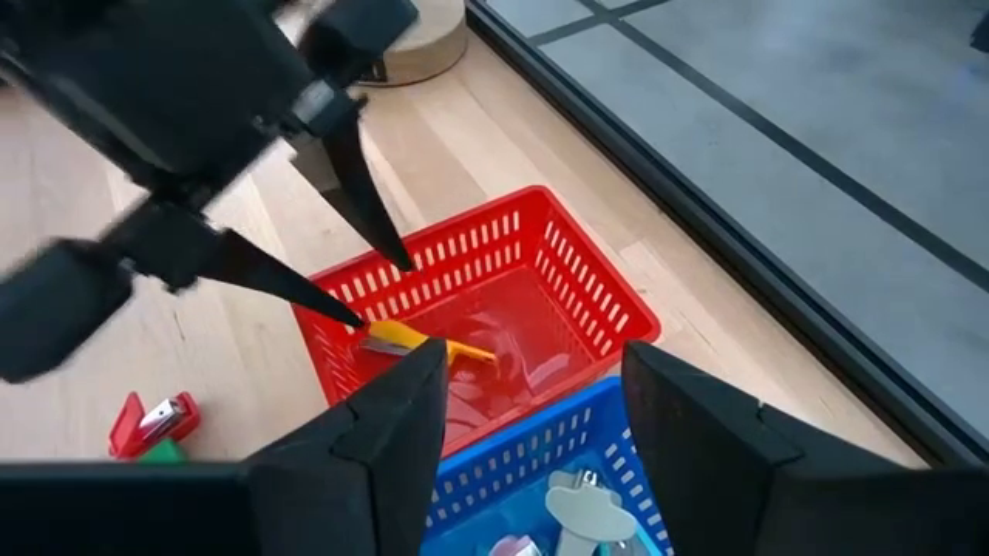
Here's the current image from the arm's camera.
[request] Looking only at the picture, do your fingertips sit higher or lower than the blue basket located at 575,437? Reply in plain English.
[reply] The fingertips are higher in the picture.
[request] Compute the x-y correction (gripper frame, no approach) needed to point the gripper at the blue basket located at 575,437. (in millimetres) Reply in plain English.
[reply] Aligning the claw with the blue basket located at 575,437 in the end effector's frame takes 31mm to the right and 105mm down.
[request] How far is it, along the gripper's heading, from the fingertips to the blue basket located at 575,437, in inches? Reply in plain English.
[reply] Measured along the approach axis, the fingertips are short of the blue basket located at 575,437 by 4.2in.
